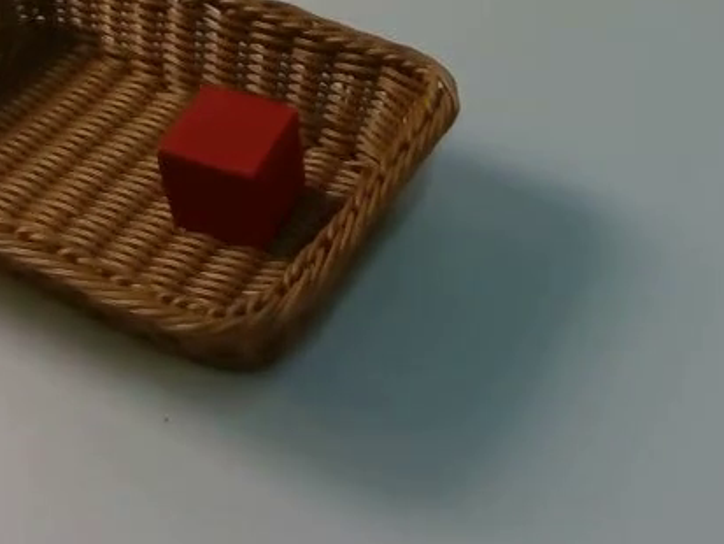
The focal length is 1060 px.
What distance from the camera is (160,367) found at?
48.4 cm

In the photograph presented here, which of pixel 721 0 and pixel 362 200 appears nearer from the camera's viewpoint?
pixel 362 200

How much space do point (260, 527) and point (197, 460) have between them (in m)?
0.042

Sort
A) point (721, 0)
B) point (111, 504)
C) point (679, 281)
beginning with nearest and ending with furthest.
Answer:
point (111, 504) < point (679, 281) < point (721, 0)

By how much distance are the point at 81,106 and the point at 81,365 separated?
17.6cm

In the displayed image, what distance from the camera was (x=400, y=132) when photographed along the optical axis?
1.625ft

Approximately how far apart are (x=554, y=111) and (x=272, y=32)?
0.543 ft

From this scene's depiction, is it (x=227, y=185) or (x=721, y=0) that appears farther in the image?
(x=721, y=0)

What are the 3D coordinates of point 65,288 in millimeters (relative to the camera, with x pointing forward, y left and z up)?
(456, 124, -7)

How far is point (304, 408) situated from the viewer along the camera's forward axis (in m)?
0.471

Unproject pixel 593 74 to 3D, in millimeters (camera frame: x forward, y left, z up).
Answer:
(631, -136, 116)

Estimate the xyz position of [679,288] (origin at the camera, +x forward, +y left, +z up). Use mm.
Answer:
(521, -156, -8)

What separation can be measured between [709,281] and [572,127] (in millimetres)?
126

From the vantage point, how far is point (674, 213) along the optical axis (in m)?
0.556

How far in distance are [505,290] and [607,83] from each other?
176mm

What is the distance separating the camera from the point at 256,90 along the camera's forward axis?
58.6cm

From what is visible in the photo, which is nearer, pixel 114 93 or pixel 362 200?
pixel 362 200

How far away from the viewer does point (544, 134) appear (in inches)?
23.47

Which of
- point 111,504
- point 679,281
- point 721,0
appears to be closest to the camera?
point 111,504

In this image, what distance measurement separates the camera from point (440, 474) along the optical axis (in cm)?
44.9

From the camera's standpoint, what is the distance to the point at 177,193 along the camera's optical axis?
517mm

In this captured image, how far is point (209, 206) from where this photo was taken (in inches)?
20.21

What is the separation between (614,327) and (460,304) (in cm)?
7.4
